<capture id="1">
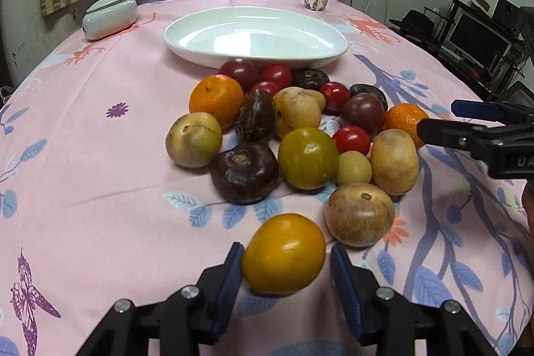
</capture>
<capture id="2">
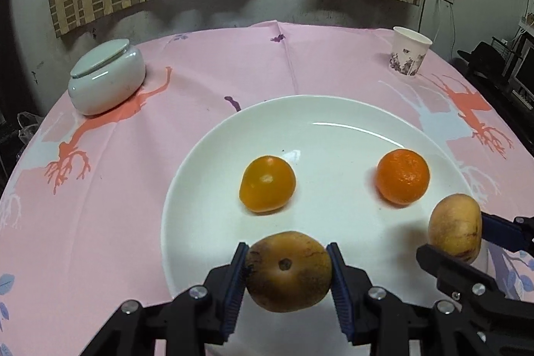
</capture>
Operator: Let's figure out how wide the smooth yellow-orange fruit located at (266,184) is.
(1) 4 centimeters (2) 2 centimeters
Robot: (1) 4 centimeters
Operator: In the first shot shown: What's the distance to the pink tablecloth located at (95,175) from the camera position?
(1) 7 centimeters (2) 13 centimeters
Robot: (2) 13 centimeters
